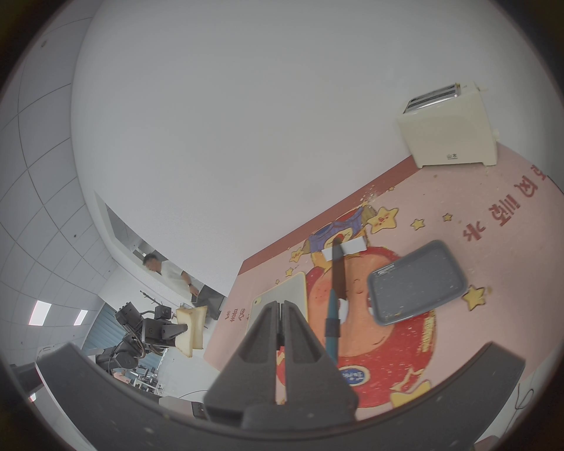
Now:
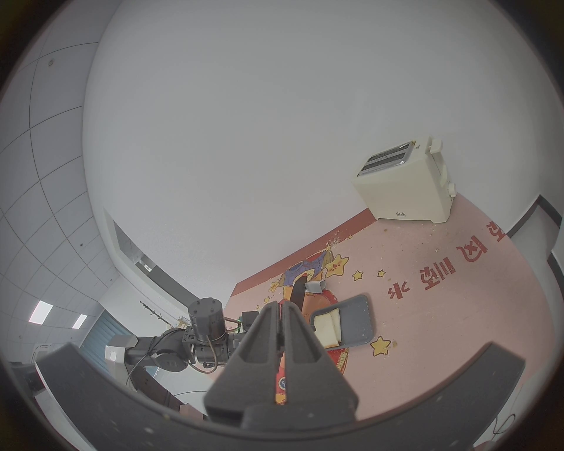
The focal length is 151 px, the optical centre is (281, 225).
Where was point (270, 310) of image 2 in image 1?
on the gripper
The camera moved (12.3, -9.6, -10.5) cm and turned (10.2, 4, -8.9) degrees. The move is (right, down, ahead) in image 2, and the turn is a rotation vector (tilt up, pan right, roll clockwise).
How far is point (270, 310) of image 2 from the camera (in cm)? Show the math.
Same point in image 1: it moves with the camera, so can't triangulate
Depth by eye ≈ 7.8 cm
